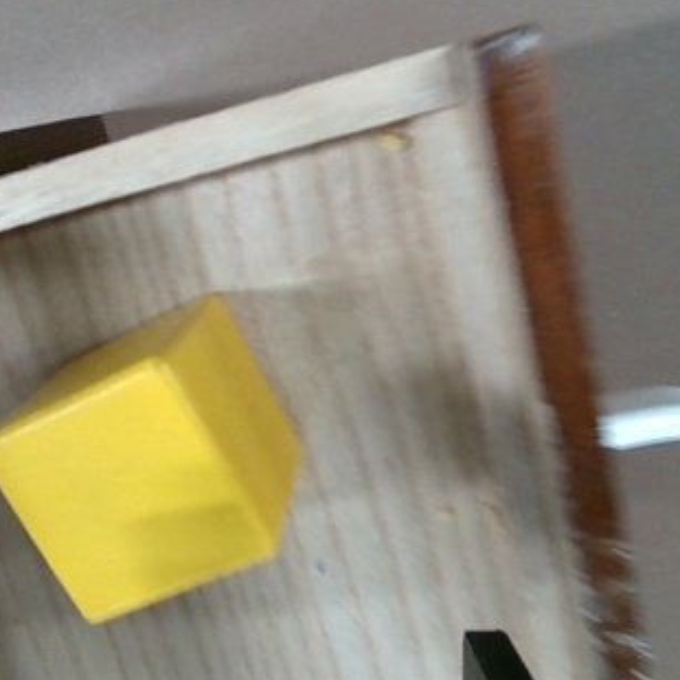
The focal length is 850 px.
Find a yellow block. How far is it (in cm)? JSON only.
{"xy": [145, 468], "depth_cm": 15.4}
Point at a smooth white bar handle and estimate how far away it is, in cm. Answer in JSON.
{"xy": [648, 415], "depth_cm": 18.5}
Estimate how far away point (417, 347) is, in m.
0.177
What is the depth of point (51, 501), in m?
0.162
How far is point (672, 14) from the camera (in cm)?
27.7
